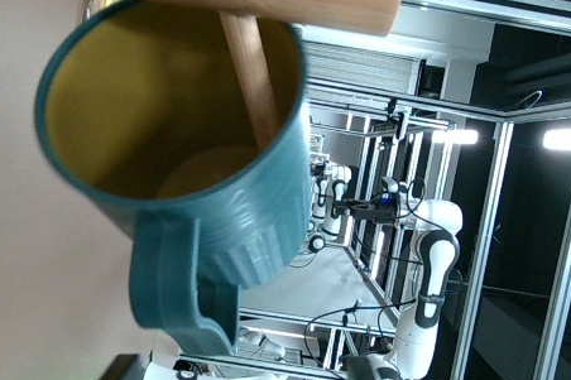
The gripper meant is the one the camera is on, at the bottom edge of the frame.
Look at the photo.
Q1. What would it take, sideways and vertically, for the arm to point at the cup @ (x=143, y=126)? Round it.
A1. Left by 4 cm / up by 8 cm.

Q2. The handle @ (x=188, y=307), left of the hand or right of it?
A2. Left.

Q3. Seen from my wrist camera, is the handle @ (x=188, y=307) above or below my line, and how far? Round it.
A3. Up by 4 cm.

